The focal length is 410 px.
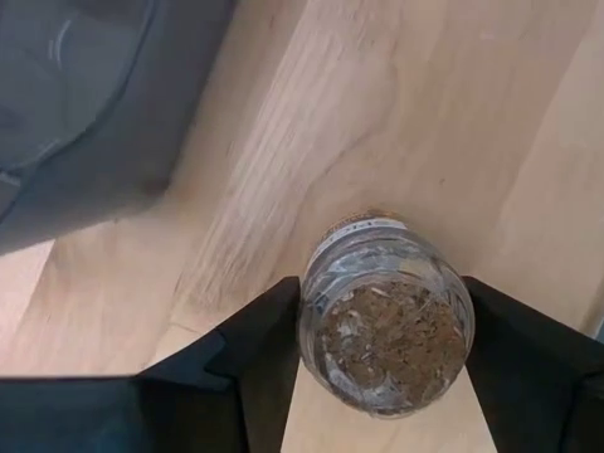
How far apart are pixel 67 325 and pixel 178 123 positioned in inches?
3.31

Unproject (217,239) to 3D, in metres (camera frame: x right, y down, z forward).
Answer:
(-0.030, 0.005, 0.151)

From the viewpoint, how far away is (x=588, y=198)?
143 mm

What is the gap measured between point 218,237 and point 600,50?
157 mm

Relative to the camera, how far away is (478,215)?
5.74 inches

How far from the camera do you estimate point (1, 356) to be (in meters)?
0.156

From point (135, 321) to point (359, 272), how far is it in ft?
0.337

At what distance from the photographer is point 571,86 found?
0.466 feet

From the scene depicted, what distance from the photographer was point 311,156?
14.8 cm

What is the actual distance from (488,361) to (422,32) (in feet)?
0.383

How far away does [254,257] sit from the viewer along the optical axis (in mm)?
150

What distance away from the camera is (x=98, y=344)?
154 millimetres

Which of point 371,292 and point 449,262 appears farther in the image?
point 449,262

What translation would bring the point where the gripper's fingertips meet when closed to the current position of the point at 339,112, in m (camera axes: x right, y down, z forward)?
(-0.007, -0.061, 0.039)

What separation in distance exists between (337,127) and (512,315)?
3.65 inches

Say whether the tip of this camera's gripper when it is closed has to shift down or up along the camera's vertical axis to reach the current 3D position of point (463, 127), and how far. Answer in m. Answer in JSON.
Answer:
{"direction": "up", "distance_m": 0.056}

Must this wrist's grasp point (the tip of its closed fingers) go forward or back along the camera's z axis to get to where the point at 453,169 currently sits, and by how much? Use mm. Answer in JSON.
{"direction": "forward", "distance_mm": 38}

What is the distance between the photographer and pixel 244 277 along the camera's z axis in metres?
0.151

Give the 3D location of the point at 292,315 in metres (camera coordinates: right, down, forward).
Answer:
(-0.002, 0.019, 0.089)

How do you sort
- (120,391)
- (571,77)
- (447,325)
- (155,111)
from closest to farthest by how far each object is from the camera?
(120,391), (447,325), (155,111), (571,77)

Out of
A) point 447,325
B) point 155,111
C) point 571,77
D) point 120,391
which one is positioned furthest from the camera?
point 571,77

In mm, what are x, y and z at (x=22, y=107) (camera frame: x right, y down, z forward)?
(-100, -43, 156)

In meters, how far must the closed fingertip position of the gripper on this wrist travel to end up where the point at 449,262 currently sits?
0.053

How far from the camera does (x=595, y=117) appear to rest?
0.142m

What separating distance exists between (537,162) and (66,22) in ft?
0.578

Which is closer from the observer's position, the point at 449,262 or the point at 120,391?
the point at 120,391

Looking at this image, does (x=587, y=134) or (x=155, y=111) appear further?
(x=587, y=134)
